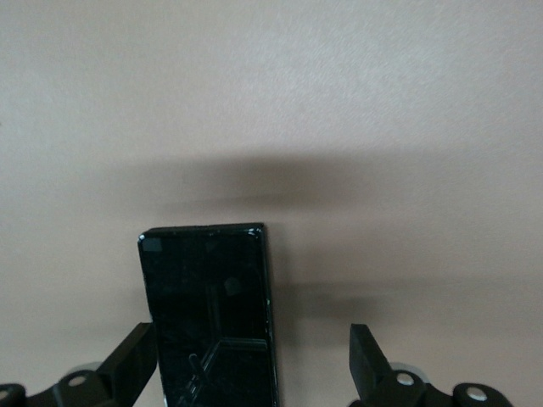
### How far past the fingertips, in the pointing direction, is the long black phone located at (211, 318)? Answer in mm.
About 20 millimetres, forward only.

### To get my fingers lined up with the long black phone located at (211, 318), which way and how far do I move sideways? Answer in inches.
1.0 inches to the left to line up with the long black phone located at (211, 318).

